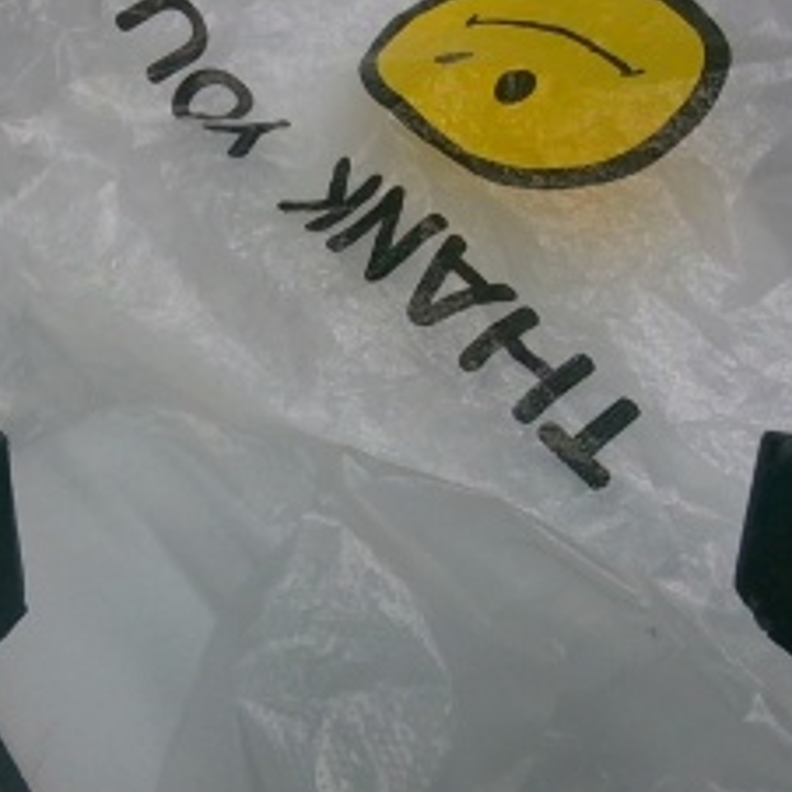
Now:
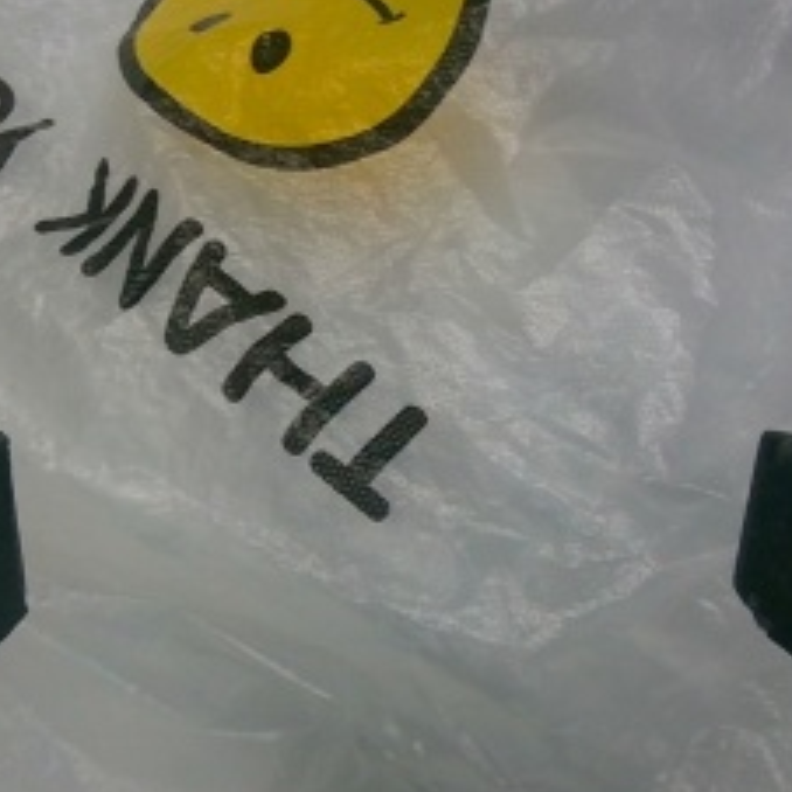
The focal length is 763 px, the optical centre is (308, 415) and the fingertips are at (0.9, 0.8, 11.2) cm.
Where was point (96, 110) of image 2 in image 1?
[336, 117]
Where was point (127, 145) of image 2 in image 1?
[371, 149]
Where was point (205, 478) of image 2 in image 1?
[433, 433]
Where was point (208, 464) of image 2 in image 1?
[437, 422]
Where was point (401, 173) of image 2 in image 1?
[628, 201]
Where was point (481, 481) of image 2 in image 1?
[689, 469]
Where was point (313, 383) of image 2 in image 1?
[543, 365]
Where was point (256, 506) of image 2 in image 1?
[481, 463]
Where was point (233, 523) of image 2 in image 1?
[457, 475]
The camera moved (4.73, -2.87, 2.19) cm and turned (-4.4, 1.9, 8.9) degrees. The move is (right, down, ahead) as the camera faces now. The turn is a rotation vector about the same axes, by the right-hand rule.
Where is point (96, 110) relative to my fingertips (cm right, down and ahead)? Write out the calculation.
In image 1: (336, 117)
Lens distortion: small
With the camera's turn undone = (336, 117) rotated by (4.4, -1.9, -8.9) degrees = (259, 49)
Shift in x = 259 - 96 = 163 px
Pixels from centre = 259 - 308 = -49 px
Depth = (focal length * move right - pixels from centre * move ahead) / shift = (763 * 4.73 - (-49) * 2.19) / 163 = (3608.99 - (-107.31)) / 163 = 3716.3 / 163 = 22.8 cm
Right of the camera = (x - centre x) * depth / focal length = (96 - 308) * 22.8 / 763 = -6.3 cm
Down from the camera = (y - centre y) * depth / focal length = (110 - 415) * 22.8 / 763 = -9.1 cm
Offset = (right, down, depth) - fingertips = (-6.3, -9.1, 22.8) - (0.9, 0.8, 11.2) = (-7.2, -9.9, 11.6) cm
Would closing now pinch that exact spot? no
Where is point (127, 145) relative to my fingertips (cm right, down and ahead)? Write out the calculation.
In image 1: (371, 149)
Lens distortion: small
With the camera's turn undone = (371, 149) rotated by (4.4, -1.9, -8.9) degrees = (299, 77)
Shift in x = 299 - 127 = 172 px
Pixels from centre = 299 - 308 = -9 px
Depth = (focal length * move right - pixels from centre * move ahead) / shift = (763 * 4.73 - (-9) * 2.19) / 172 = (3608.99 - (-19.71)) / 172 = 3628.7 / 172 = 21.1 cm
Right of the camera = (x - centre x) * depth / focal length = (127 - 308) * 21.1 / 763 = -5.0 cm
Down from the camera = (y - centre y) * depth / focal length = (145 - 415) * 21.1 / 763 = -7.5 cm
Offset = (right, down, depth) - fingertips = (-5.0, -7.5, 21.1) - (0.9, 0.8, 11.2) = (-5.9, -8.3, 9.9) cm
Would closing now pinch that exact spot? no
